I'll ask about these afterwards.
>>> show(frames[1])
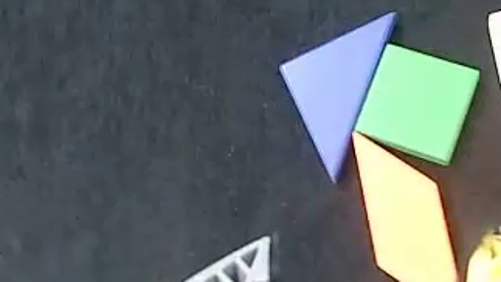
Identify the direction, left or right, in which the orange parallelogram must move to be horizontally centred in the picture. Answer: left
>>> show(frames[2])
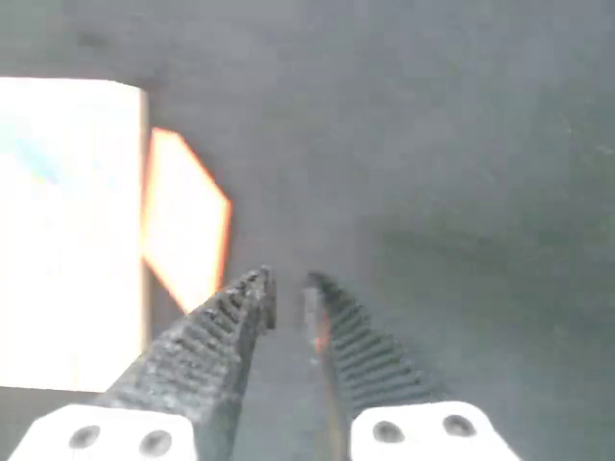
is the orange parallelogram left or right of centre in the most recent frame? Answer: left
